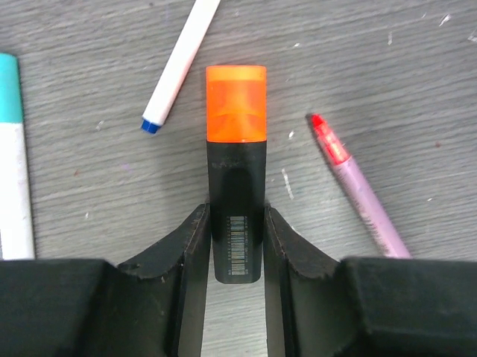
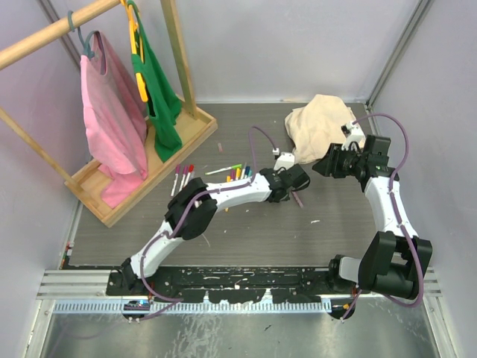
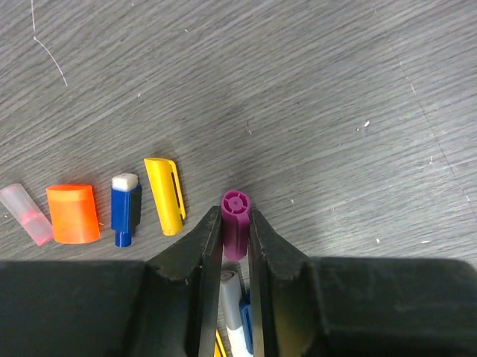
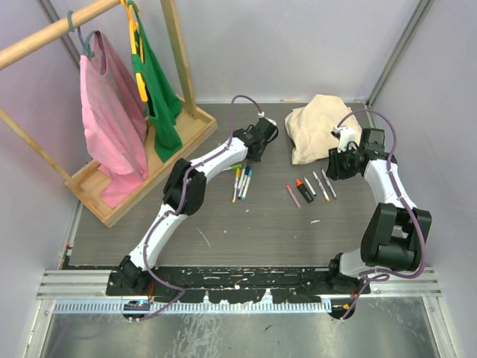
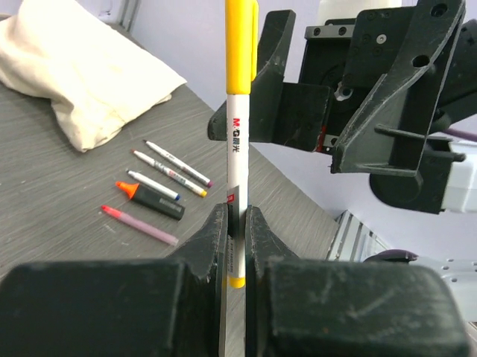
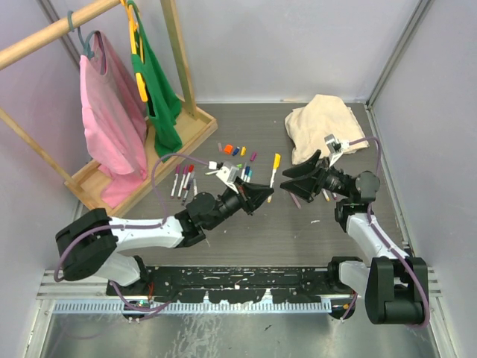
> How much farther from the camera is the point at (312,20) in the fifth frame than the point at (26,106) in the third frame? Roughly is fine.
39 cm
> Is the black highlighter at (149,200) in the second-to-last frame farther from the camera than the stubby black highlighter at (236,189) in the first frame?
yes
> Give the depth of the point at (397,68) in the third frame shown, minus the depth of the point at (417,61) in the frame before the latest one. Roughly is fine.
-3 cm
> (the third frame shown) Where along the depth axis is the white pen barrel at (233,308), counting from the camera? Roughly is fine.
16 cm
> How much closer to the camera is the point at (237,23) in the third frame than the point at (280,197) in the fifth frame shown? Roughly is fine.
45 cm
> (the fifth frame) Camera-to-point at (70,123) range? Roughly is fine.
38 cm
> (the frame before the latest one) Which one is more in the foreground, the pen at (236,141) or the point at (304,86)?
the pen at (236,141)
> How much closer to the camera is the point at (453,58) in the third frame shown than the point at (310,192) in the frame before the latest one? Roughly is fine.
59 cm
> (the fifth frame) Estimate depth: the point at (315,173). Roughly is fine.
68 cm
